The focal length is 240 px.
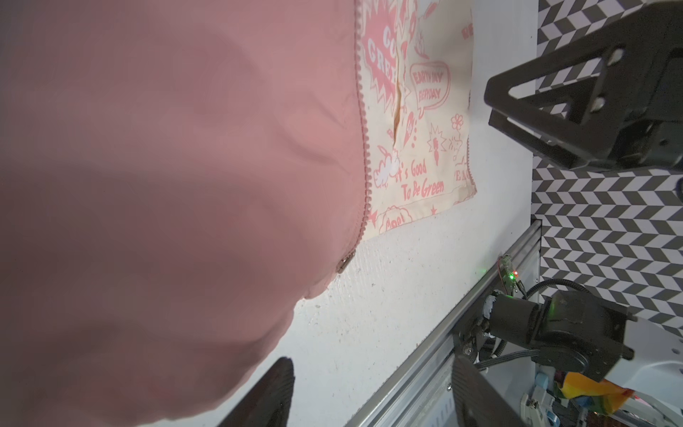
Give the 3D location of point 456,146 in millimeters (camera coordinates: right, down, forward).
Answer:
(105, -90, 272)

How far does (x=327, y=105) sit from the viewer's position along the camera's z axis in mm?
103

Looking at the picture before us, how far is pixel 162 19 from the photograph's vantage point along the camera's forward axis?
0.07 meters

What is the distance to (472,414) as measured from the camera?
73 mm

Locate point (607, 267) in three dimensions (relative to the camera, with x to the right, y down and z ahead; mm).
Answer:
(512, 68, 503)

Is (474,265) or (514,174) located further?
(514,174)

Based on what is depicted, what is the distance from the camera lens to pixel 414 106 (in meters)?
0.21

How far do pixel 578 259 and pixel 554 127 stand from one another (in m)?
0.54

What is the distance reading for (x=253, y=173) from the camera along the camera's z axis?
0.09 m

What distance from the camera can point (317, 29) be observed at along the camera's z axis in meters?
0.09

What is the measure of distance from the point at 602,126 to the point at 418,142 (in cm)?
12.9

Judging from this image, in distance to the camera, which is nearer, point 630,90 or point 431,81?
point 630,90

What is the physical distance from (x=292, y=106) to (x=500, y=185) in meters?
0.40

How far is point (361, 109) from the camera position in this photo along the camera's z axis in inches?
4.75

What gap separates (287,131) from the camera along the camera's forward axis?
92mm

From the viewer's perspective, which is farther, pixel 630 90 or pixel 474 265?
pixel 474 265

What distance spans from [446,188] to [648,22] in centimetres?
17.1

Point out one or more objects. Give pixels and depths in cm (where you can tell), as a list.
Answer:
- table (387,296): 23.7 cm
- metal slider (345,264)
- jacket (165,166): 7.3 cm
